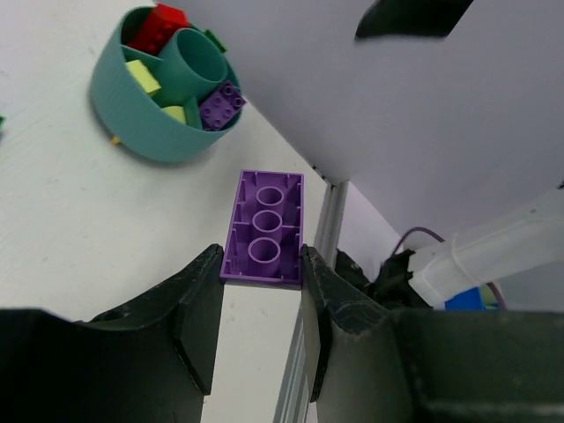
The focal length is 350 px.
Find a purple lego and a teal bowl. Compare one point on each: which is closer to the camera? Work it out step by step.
Purple lego: pixel (265, 238), depth ≈ 14.7 cm
Teal bowl: pixel (132, 116), depth ≈ 33.2 cm
Compare the depths: 14.7 < 33.2
Closer: purple lego
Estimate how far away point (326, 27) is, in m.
0.533
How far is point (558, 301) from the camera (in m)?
0.884
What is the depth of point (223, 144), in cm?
50.6
